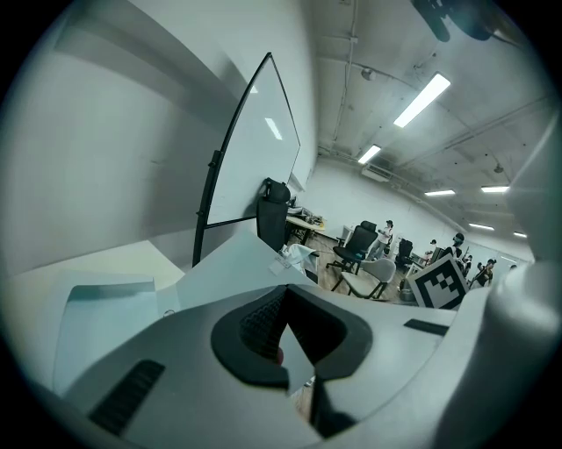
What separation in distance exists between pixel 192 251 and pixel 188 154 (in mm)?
670

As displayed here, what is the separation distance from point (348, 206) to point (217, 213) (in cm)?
497.0

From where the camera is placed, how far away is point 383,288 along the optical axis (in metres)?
1.197

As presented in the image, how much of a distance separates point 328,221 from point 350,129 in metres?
3.161

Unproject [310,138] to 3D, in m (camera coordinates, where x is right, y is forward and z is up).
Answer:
(0.598, 2.575, 1.823)

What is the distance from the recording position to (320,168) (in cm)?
479.0

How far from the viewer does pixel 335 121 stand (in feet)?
8.480

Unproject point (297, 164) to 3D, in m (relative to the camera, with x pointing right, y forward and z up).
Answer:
(0.267, 2.343, 1.068)

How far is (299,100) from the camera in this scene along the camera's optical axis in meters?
1.258

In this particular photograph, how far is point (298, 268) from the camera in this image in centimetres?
112.9

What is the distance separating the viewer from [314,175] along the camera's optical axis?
4.850 m

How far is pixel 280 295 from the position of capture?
0.093 m

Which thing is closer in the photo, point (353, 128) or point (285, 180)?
point (285, 180)

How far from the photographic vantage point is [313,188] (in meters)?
4.893

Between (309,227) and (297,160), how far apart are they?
1.215 metres

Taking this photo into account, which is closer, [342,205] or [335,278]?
[335,278]

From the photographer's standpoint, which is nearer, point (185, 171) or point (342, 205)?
point (185, 171)
